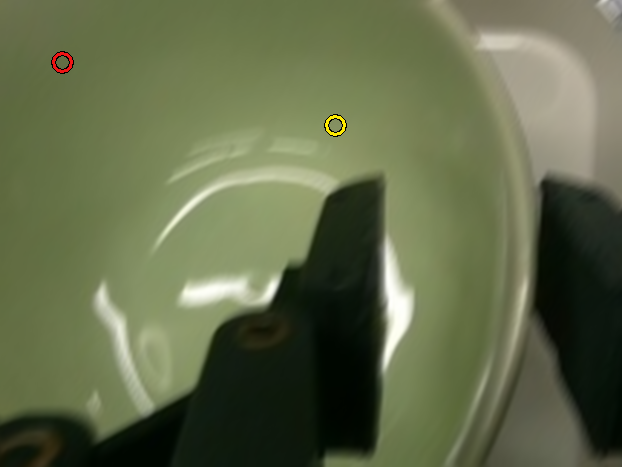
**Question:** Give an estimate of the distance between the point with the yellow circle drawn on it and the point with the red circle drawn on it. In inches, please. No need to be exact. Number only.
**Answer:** 2

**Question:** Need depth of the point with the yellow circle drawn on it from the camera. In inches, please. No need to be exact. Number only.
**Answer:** 5

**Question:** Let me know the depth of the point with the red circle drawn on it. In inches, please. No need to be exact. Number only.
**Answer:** 5

